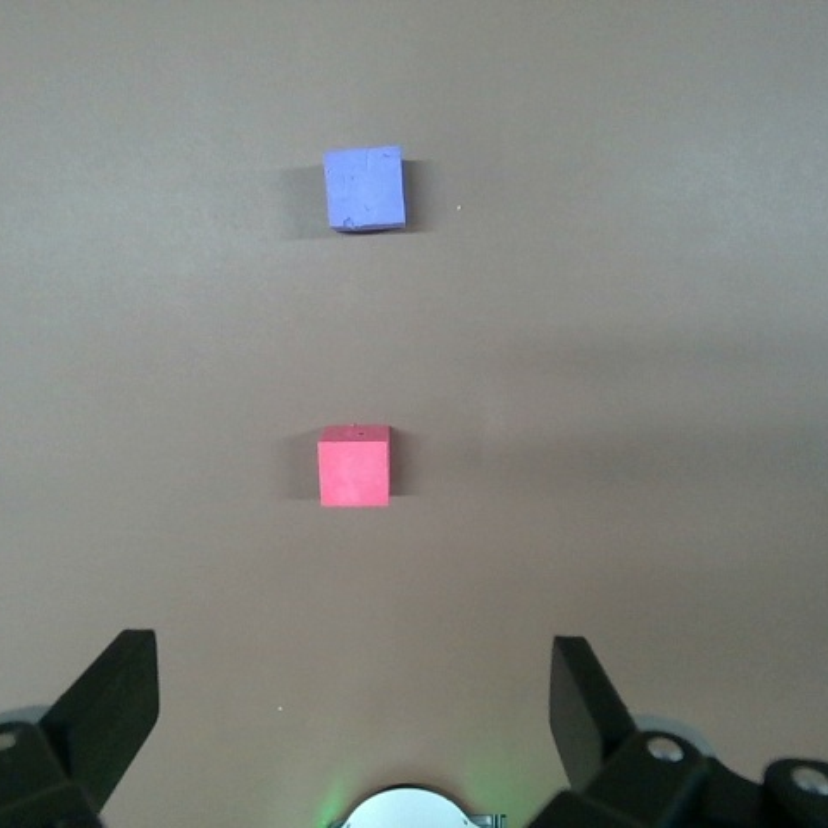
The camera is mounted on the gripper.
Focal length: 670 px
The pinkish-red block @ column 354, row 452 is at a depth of 58.1cm.
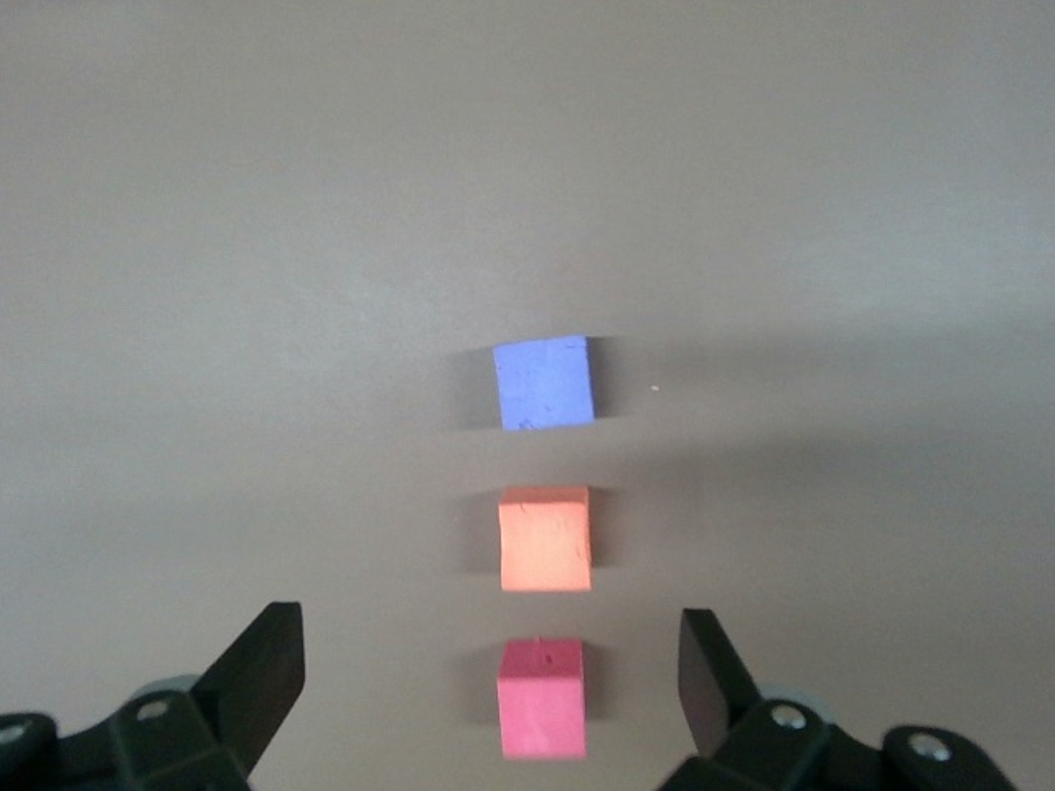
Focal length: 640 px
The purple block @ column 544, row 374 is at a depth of 42.5cm.
